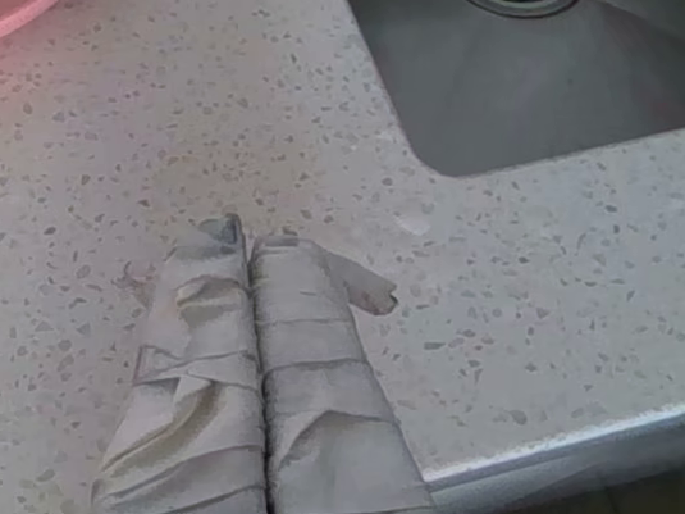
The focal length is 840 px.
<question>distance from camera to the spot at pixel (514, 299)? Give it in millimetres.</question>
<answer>The depth is 311 millimetres.</answer>
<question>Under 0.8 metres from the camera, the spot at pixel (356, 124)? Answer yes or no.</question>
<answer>Yes</answer>
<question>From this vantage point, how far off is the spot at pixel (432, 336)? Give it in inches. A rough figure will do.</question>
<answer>The camera is 12 inches from the spot at pixel (432, 336).</answer>
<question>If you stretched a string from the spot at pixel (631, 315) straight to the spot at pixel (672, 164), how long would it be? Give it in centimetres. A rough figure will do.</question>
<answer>roughly 7 centimetres</answer>
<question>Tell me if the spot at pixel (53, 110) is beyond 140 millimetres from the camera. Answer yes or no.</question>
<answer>Yes</answer>
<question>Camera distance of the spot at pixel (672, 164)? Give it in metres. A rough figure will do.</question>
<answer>The camera is 0.35 metres from the spot at pixel (672, 164).</answer>
